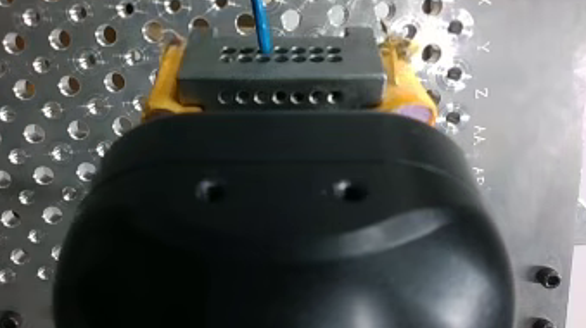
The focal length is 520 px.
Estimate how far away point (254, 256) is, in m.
0.068
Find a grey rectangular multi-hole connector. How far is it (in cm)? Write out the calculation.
Pixel: (322, 71)
Opposite edges: (180, 70), (382, 68)
Size in the image = sqrt((382 - 180)**2 + (70 - 68)**2) = 202 px
Real size ~ 4.7 cm
Depth = focal length * real size / size in the image = 520 * 4.7 / 202 = 12.1 cm
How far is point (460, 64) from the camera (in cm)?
23.2
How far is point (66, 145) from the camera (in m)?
0.239
